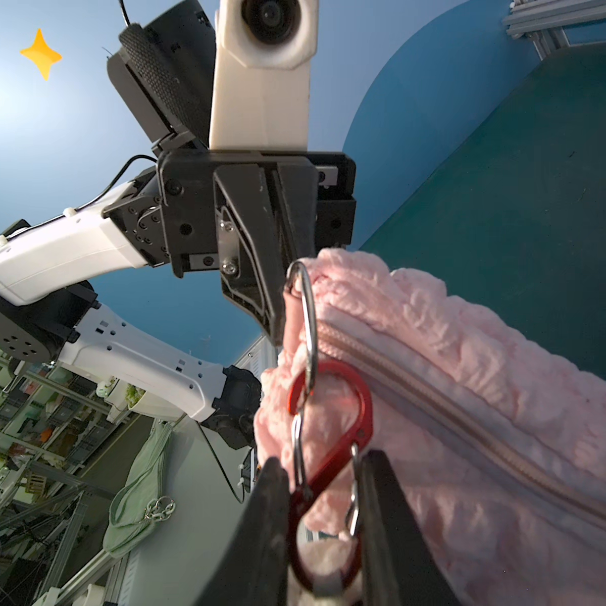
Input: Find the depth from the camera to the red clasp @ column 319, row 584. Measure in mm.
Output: 66mm.
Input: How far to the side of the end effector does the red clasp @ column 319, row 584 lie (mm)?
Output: Right: 2mm.
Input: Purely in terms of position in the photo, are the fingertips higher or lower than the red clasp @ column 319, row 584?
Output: Higher.
